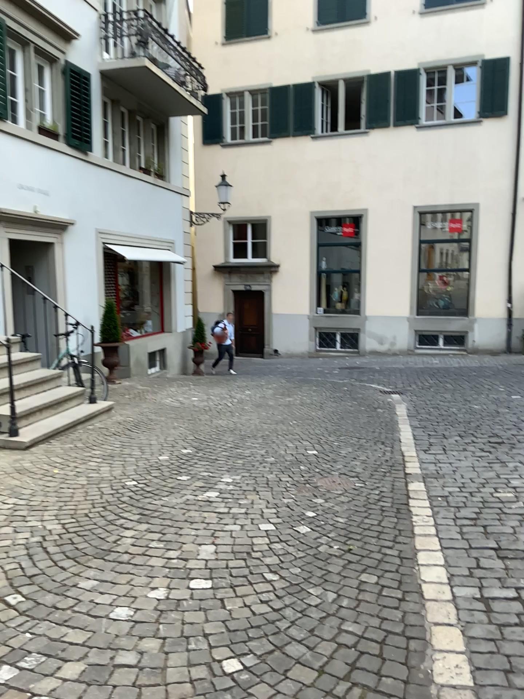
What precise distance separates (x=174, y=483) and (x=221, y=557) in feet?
4.61

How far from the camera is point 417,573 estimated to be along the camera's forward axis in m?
3.09

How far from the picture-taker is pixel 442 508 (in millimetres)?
4059

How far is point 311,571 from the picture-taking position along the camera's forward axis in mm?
3121

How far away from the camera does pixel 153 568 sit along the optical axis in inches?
123

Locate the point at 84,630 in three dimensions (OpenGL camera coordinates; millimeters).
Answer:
(-776, -1231, -2518)

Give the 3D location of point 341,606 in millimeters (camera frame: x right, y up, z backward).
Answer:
(372, -1232, -2760)

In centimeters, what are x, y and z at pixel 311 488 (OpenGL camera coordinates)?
(37, -109, -449)

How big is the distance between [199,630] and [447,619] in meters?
1.12

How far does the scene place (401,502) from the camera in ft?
13.7

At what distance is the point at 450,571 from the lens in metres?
3.11

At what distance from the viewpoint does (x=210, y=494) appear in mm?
4348

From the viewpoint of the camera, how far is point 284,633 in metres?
2.53

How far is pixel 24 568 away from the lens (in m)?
3.12
